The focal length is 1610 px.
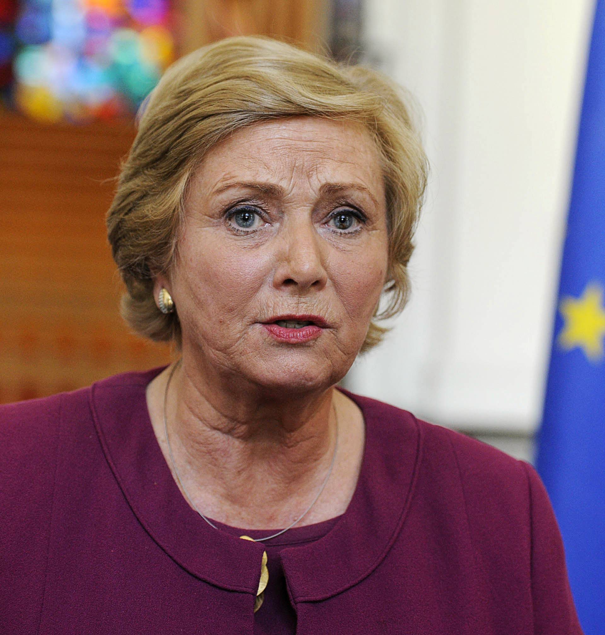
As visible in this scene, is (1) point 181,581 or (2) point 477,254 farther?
(2) point 477,254

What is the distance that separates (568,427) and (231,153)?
2206 millimetres

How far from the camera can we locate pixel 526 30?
405 inches

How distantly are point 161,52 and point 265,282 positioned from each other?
8.38 m

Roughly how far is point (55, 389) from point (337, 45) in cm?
296

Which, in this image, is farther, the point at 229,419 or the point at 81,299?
the point at 81,299

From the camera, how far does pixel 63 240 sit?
34.4 ft

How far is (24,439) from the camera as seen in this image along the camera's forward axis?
314 centimetres

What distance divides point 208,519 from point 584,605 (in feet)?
6.13

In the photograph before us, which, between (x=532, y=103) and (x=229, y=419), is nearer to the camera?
(x=229, y=419)

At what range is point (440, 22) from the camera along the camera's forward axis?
10453 millimetres

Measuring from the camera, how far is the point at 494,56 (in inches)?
408

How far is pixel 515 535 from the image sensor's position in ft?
10.8

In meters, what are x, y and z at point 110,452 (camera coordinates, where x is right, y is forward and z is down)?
(-0.38, 3.15, 0.26)

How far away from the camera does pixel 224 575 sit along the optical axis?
9.49 feet

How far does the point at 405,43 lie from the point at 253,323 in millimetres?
7897

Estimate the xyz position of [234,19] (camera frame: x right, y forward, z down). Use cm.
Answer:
(-44, 1036, -192)

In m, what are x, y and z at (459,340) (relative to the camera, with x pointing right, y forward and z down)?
(1.06, 10.87, 0.16)

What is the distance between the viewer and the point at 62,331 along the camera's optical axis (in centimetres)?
1029

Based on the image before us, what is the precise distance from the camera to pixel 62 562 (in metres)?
2.87

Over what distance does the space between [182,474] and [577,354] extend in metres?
2.01
